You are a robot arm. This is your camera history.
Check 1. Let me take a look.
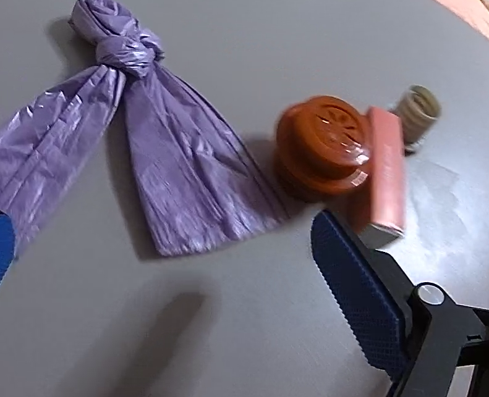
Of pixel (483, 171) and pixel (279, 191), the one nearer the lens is pixel (279, 191).
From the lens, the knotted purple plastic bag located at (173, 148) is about 6.1in away.
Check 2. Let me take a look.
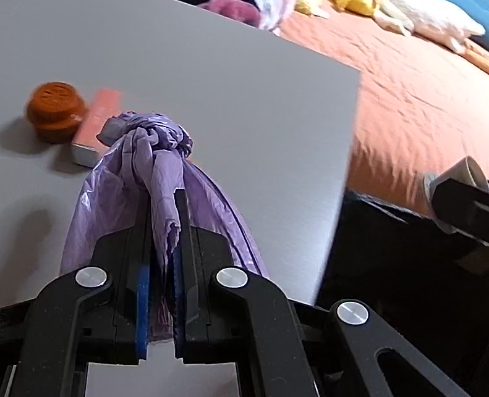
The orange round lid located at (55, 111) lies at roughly 9.1in from the camera.
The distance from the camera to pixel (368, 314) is 3.1in.
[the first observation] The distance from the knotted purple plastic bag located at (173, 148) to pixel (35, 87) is 3.1in.
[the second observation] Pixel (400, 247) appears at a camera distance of 18.1in.
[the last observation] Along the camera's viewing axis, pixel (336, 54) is 42.5in out.
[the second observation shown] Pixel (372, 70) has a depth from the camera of 42.2in.
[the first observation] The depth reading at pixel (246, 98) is 7.4in.
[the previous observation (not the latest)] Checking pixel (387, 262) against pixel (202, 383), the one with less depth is pixel (387, 262).
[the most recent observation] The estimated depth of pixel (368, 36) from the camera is 48.4in.
